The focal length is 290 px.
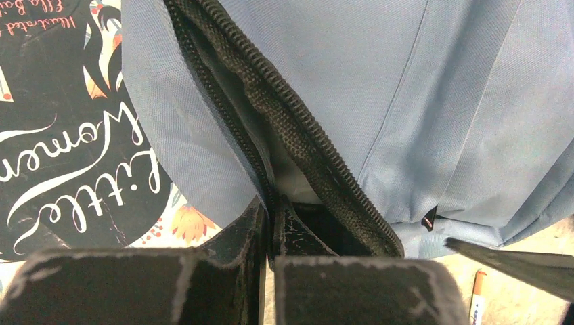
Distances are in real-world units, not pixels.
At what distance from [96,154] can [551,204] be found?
1.428 feet

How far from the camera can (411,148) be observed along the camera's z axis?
0.22 metres

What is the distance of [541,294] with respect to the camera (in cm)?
44.7

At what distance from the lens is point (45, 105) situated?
0.16 m

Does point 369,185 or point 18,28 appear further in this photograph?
point 369,185

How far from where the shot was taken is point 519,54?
0.21m

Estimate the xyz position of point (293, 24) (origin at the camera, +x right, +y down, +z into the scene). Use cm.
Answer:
(0.4, -8.3, 17.4)

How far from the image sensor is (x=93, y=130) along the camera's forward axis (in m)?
0.18

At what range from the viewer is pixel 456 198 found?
10.01 inches

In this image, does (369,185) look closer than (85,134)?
No

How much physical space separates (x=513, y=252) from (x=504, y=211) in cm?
19.7

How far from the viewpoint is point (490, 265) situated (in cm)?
13.8

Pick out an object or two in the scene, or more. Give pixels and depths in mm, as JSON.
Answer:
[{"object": "zip teeth", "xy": [323, 140], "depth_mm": 85}]

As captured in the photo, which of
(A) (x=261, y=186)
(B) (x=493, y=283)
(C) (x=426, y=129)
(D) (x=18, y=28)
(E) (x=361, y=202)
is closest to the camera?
(E) (x=361, y=202)

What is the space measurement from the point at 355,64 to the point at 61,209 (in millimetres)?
202

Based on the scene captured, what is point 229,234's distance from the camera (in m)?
0.09

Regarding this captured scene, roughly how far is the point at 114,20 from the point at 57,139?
78 mm

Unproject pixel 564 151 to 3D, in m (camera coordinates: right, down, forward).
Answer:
(0.270, -0.013, 0.280)
